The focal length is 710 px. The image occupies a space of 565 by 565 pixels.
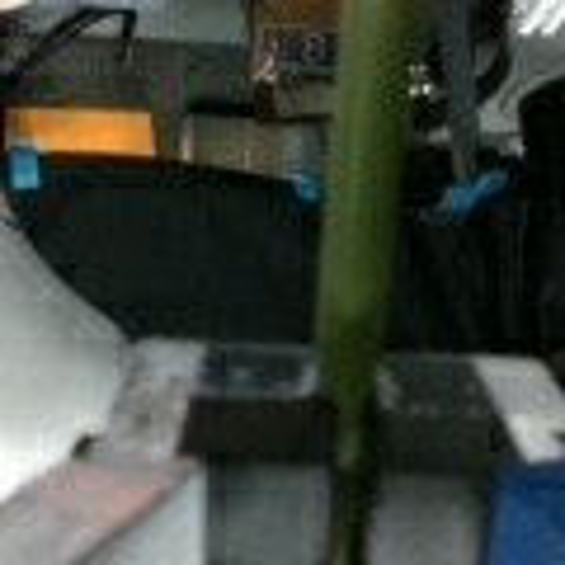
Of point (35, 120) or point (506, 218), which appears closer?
point (506, 218)

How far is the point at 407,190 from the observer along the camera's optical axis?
1281 mm

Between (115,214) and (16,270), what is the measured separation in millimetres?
793

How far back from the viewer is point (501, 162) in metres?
1.18

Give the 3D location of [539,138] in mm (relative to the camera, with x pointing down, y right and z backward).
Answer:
(-358, 505, -1554)

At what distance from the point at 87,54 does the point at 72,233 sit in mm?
1048

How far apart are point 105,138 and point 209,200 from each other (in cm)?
123.6

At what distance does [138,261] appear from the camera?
1.04 metres

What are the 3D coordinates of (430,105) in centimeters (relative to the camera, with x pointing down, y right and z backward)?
(-52.9, 33.4, -190.6)

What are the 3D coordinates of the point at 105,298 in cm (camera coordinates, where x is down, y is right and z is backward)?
(-0.8, -28.8, -103.4)

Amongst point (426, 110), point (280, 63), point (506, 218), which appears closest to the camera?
point (506, 218)

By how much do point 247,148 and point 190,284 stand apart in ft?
3.91

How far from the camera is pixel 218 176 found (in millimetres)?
1075

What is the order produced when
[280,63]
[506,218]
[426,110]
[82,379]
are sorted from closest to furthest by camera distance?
1. [82,379]
2. [506,218]
3. [280,63]
4. [426,110]

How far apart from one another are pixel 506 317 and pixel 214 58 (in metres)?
1.26

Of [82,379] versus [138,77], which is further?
[138,77]

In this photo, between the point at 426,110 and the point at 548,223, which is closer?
the point at 548,223

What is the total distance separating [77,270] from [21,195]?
0.14m

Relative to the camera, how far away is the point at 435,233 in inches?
44.24

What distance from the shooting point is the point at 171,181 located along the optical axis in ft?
3.48

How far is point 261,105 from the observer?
162.4cm

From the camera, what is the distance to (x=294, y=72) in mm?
1474

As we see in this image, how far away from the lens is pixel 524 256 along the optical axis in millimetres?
1010
